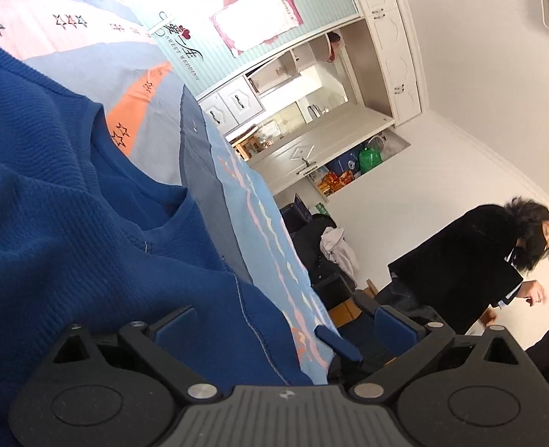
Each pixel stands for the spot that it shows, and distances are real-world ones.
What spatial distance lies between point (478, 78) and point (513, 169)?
2.833 feet

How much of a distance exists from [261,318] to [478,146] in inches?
111.69

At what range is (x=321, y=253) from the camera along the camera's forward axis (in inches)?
69.49

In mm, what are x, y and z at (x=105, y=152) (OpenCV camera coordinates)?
(-138, -59, 197)

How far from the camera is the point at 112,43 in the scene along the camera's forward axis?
1.301ft

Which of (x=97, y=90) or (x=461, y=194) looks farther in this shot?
(x=461, y=194)

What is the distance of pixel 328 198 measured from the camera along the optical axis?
2658 millimetres

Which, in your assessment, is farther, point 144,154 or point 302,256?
point 302,256

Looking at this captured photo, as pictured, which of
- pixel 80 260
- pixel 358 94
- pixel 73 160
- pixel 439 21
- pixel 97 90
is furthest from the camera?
pixel 358 94

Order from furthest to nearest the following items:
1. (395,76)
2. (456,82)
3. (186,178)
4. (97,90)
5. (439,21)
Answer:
(395,76)
(456,82)
(439,21)
(186,178)
(97,90)

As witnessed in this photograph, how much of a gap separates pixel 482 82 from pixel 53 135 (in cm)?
266.5

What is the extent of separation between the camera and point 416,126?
2.646 m

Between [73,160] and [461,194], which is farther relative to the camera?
[461,194]

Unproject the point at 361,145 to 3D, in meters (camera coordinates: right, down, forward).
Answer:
(0.877, -0.801, 2.728)

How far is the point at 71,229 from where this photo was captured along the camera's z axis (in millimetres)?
108

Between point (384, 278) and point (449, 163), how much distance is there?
128.6cm

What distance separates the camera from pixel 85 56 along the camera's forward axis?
10.08 inches

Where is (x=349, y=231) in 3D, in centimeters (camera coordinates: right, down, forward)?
(63.1, 6.2, 233.1)

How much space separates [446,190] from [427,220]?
35.8 cm

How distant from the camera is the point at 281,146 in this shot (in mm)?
3197

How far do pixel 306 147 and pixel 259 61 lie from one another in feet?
3.747

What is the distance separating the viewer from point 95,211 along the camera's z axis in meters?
0.128

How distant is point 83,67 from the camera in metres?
0.238
